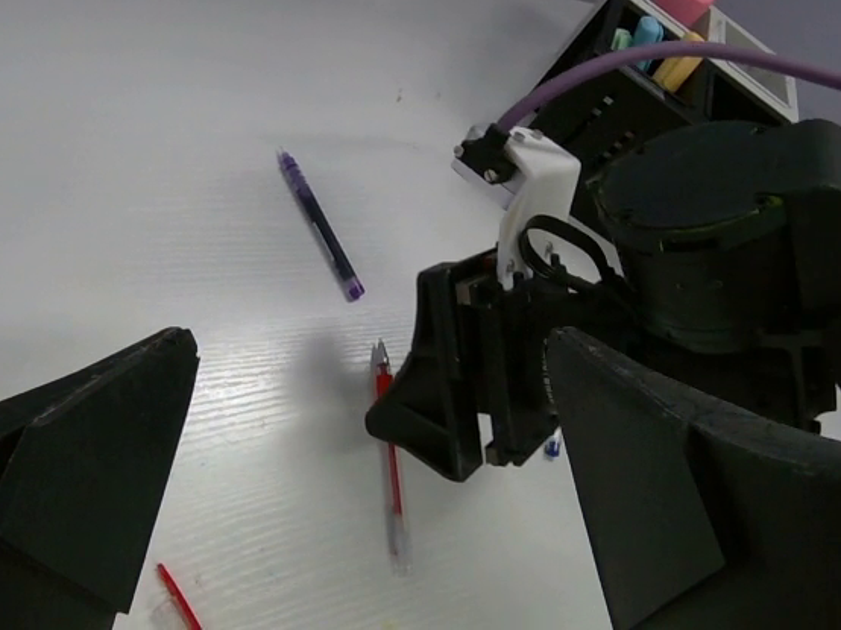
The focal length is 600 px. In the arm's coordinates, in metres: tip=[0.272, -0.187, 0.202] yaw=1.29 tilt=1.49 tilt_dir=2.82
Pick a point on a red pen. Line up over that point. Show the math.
Red pen: at (396, 527)
Spot straight below the gripper: (226, 504)
Offset right in the picture ~ 0.093 m
Offset up in the picture ~ -0.004 m
Picture right, in the arm's axes = (cos(yaw), sin(yaw)) = (cos(1.29), sin(1.29)) = (0.277, 0.961)
Picture up, in the arm's axes = (-sin(yaw), cos(yaw)) = (-0.961, 0.277)
Move = offset right * picture right + offset up * picture up = 0.093 * (0.277, 0.961) + (-0.004) * (-0.961, 0.277) = (0.030, 0.088) m
New position = tip + move = (0.272, -0.187) + (0.030, 0.088) = (0.302, -0.099) m
Length of the move = sqrt(0.030**2 + 0.088**2) = 0.093 m
Already lined up (within 0.02 m)? 0.093 >= 0.02, so no
